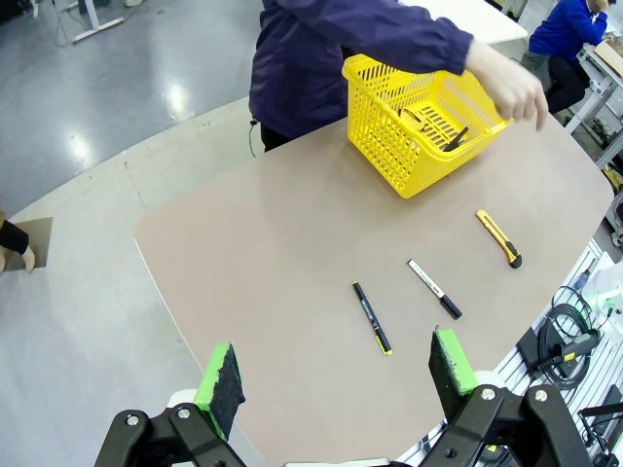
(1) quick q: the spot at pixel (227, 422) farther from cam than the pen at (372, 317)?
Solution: no
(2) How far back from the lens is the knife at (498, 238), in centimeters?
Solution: 66 cm
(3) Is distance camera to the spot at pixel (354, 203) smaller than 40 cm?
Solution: no
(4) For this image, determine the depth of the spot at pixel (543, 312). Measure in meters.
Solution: 0.76 m
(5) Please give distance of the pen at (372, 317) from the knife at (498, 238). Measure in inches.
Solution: 13 in
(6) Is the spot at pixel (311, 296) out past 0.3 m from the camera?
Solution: yes
